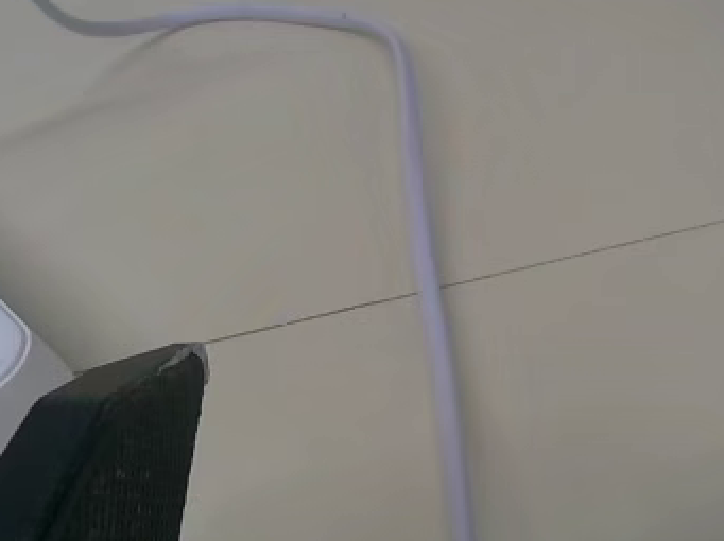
Quick one: depth of the spot at pixel (x=45, y=429), in m? Round it. Tell me briefly.
Approximately 0.07 meters.

what is distance of the spot at pixel (x=442, y=368) to the camera
Give it in m. Round it. Tell me briefly.
0.18 meters.

Depth of the spot at pixel (x=570, y=262) from the viewer, in m? Round it. Tell me briefly.
The depth is 0.19 meters.

how much behind the spot at pixel (x=591, y=425) is the spot at pixel (x=383, y=238)
Give it in m. Round it. Tell me briefly.
By about 0.05 meters.

How far off is the spot at pixel (x=483, y=238) from whoever took this picture, in m? Round it. Tell me briefly.
Around 0.21 meters.

For the log: distance between the spot at pixel (x=621, y=376) and the spot at pixel (x=45, y=429), in m? Round it. Tell me briefly.
Estimated: 0.13 meters.

How far is the spot at pixel (x=621, y=376) from where the picture was taken, in m? Round it. Tell me briefly.
Estimated at 0.17 meters.

